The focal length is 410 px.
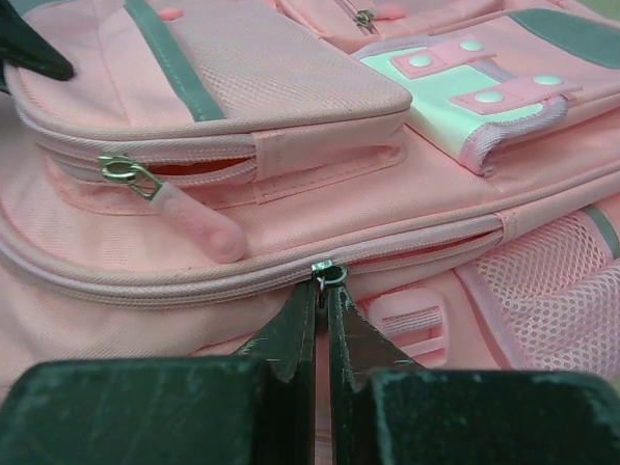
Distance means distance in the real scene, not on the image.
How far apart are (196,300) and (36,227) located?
62mm

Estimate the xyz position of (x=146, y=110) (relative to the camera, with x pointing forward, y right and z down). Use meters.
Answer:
(0.129, -0.050, -0.038)

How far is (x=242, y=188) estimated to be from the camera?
13.7cm

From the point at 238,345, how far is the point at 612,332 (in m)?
0.141

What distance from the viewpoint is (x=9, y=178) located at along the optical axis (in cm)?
15.3

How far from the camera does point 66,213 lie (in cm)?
13.9

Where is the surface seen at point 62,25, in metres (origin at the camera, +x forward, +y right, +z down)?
(0.185, -0.109, -0.092)

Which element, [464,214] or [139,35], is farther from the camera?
[139,35]

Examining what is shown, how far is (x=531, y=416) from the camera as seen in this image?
1.18 inches

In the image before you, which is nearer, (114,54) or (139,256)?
(139,256)

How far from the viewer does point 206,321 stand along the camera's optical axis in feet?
0.427

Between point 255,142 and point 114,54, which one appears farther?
point 114,54

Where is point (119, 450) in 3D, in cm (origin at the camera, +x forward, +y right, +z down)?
(3.0, -1.4, 1.6)

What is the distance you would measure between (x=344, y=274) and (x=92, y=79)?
112 mm

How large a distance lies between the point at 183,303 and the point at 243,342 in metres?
0.025

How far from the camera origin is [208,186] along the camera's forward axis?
0.134 m

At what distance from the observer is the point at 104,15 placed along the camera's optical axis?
190 mm

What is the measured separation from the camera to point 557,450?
2.9 cm

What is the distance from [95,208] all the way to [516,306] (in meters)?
0.150

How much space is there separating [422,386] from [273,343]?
0.059 m

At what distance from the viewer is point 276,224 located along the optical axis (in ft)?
0.436
